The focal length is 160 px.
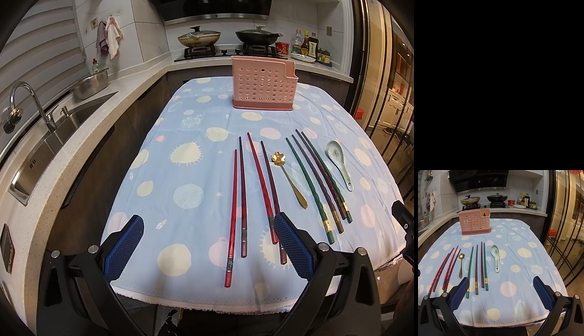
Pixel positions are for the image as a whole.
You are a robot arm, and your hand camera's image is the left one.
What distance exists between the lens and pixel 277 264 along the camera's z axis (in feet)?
0.535

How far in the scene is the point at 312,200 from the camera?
8.50 inches

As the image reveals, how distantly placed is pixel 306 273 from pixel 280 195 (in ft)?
0.621

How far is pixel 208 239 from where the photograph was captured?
199 millimetres

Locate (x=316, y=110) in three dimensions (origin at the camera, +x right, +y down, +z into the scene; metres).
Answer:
(0.359, -0.189, 0.410)

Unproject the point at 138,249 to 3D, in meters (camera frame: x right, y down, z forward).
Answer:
(-0.100, 0.118, 0.192)

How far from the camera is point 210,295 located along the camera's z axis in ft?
0.478

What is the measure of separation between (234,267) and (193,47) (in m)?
1.248

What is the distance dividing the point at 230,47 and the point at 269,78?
1144 mm

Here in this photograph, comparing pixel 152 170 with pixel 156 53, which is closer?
pixel 152 170

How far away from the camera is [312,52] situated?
31.86 inches

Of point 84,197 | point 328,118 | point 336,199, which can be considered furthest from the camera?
point 328,118

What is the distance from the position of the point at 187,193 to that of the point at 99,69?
3.653ft

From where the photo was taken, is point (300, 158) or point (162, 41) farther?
point (162, 41)

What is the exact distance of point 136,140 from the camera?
59.3cm

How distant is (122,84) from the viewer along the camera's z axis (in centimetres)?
65.5

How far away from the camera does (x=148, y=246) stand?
0.643 ft
